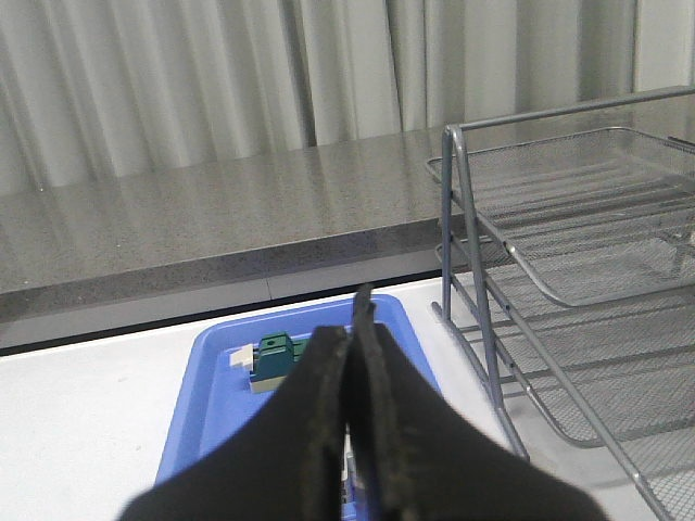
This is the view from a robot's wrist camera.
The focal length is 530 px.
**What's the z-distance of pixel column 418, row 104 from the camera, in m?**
1.20 metres.

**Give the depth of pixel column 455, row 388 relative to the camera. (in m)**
Approximately 0.55 metres.

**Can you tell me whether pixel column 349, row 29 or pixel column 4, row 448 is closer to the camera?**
Pixel column 4, row 448 is nearer.

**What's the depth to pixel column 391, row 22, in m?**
Roughly 1.17 metres from the viewpoint.

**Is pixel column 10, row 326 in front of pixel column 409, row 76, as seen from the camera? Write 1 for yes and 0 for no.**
1

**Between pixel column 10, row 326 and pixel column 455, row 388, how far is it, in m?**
Looks like 0.58 metres.

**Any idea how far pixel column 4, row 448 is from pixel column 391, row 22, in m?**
It comes to 1.02 metres.

